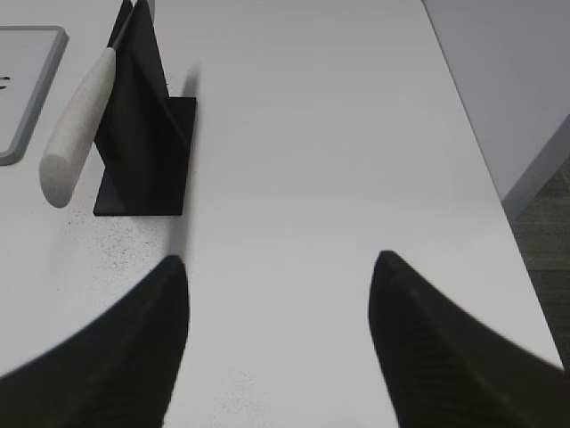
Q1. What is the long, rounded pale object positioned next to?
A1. The black upright stand

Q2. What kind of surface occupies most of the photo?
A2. A plain white tabletop

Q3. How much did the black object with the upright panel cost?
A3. The photo does not show what it cost.

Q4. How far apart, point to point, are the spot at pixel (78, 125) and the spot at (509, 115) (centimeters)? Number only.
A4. 36

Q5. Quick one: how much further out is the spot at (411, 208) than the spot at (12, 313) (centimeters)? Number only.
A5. 7

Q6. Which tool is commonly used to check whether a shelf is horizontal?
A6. A spirit level

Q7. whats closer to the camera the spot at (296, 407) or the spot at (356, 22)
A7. spot at (296, 407)

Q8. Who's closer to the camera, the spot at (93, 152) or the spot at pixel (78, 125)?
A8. spot at pixel (78, 125)

